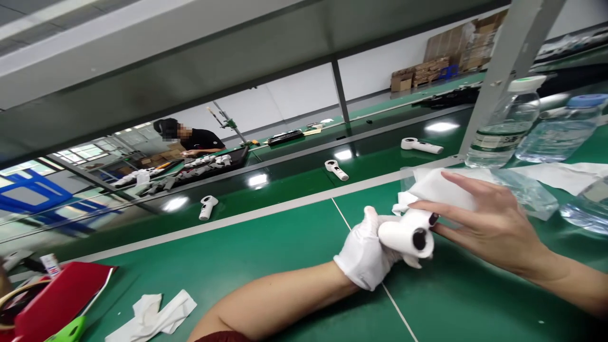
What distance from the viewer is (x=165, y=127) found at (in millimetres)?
1283

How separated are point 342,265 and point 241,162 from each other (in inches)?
35.23

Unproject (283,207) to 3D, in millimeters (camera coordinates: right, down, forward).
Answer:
(-44, 132, 409)

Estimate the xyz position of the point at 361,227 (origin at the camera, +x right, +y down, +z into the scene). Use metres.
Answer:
(0.084, 0.102, 0.201)

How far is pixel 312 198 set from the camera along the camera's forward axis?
1.370ft

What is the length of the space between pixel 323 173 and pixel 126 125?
1174 mm

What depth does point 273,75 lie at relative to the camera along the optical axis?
2.700 ft

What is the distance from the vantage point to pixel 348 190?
1.354 feet

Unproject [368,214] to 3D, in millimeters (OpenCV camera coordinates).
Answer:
(100, 84, 216)

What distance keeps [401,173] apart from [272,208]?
0.38m

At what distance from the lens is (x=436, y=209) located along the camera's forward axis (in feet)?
0.60

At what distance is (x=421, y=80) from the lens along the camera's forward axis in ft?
16.57

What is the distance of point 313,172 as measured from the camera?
1.903 ft

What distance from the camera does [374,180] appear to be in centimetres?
41.5

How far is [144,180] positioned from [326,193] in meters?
1.64

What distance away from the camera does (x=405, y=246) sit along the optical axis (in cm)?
16.3

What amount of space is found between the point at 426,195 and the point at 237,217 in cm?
42.7
